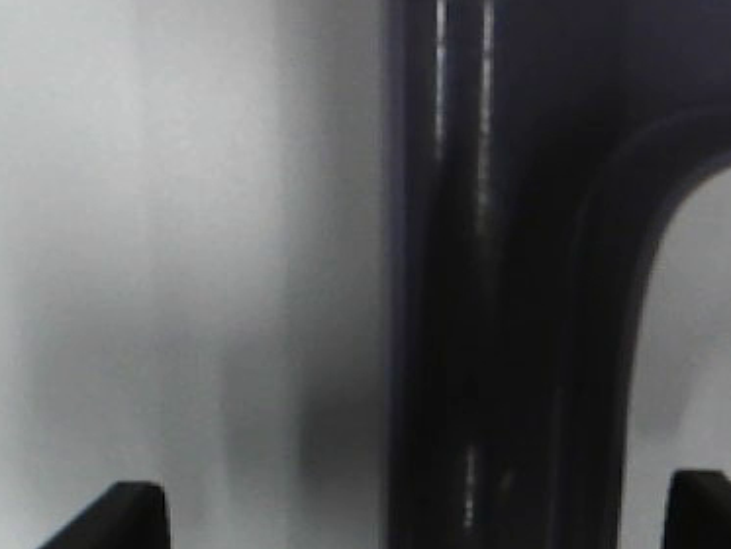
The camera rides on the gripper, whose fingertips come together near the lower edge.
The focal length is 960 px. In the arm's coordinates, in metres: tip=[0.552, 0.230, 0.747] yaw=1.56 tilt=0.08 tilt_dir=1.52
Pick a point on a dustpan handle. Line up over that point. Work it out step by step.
Dustpan handle: at (475, 357)
Spot straight below the gripper: (400, 473)
Error right in the image ≈ 0.010 m
Error up in the image ≈ 0.016 m
Image right, in the arm's axes = (cos(yaw), sin(yaw)) = (cos(1.56), sin(1.56)) = (0.011, 1.000)
Image up, in the arm's axes = (-sin(yaw), cos(yaw)) = (-1.000, 0.011)
Move = error right * image right + error up * image up = 0.010 * (0.011, 1.000) + 0.016 * (-1.000, 0.011) = (-0.016, 0.010) m
Target = tip + move = (0.552, 0.230) + (-0.016, 0.010) = (0.536, 0.240) m
Distance to move = sqrt((-0.016)^2 + 0.010^2) = 0.019 m
Lined up before moving (within 0.02 m)? 0.019 < 0.02, so yes
